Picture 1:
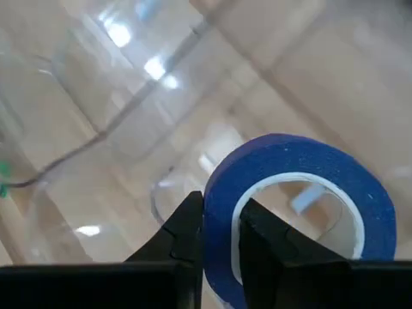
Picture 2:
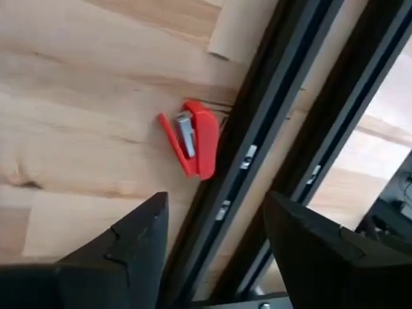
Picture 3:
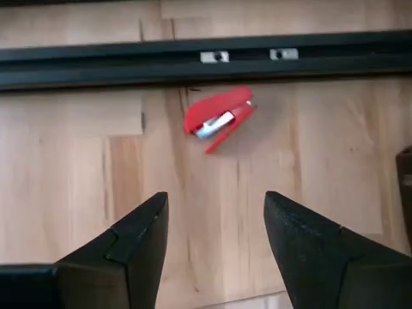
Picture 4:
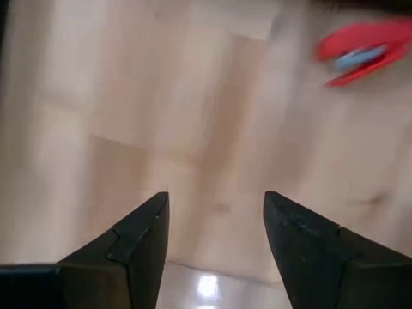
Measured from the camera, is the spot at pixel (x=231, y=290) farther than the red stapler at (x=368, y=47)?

yes

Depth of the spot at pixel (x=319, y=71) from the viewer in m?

0.148 m

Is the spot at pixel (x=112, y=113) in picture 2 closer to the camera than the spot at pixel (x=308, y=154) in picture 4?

yes

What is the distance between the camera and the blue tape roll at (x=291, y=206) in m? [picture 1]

0.202 m

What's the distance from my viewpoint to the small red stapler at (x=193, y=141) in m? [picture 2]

0.138 m

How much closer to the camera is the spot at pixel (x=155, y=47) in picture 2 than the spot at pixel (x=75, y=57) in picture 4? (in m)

0.031 m

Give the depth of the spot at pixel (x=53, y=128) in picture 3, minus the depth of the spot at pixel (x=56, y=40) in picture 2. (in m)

0.051 m

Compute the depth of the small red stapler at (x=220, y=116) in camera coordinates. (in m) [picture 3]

0.148 m

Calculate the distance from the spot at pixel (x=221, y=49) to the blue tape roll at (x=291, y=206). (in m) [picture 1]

0.132 m

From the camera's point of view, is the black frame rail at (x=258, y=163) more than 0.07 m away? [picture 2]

yes

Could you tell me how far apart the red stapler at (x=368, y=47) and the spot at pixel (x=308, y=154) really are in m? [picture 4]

0.059 m

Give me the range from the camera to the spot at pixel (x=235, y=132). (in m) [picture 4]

0.158 m

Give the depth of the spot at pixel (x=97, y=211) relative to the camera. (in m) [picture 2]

0.156 m

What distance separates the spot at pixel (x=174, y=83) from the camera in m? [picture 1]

0.233 m

